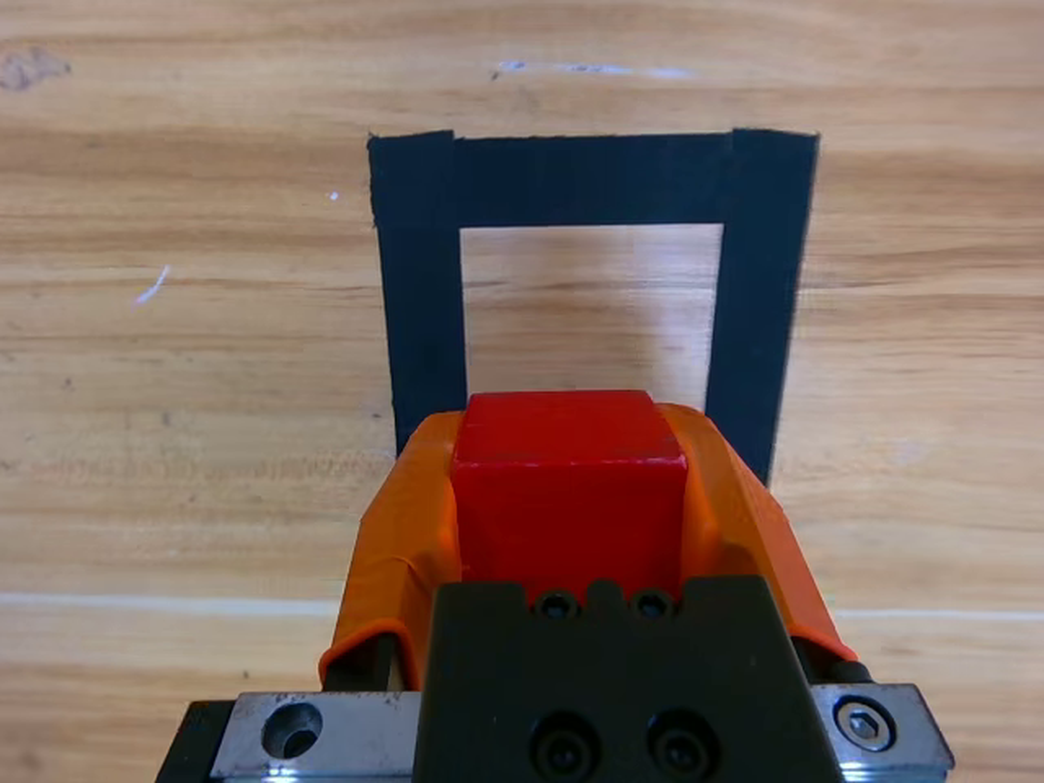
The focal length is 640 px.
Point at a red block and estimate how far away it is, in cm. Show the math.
Position in the image: (566, 477)
Endpoints: (455, 495), (682, 495)
Size in pixels = 682 - 455 = 227 px
Actual size ≈ 3.9 cm
Distance = focal length × actual size / size in pixels = 640 × 3.9 / 227 = 11.0 cm
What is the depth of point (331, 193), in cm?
15.2
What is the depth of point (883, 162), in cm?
14.5
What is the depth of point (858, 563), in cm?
18.2
